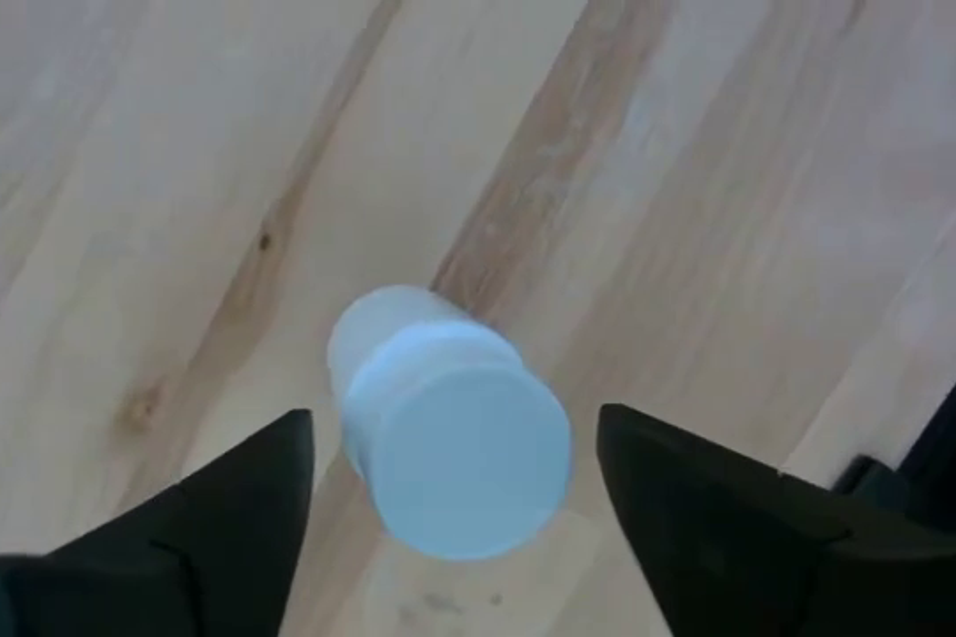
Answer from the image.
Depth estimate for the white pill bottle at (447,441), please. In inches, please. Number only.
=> 3.5
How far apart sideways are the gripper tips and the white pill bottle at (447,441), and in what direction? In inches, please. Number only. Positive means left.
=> 0.1
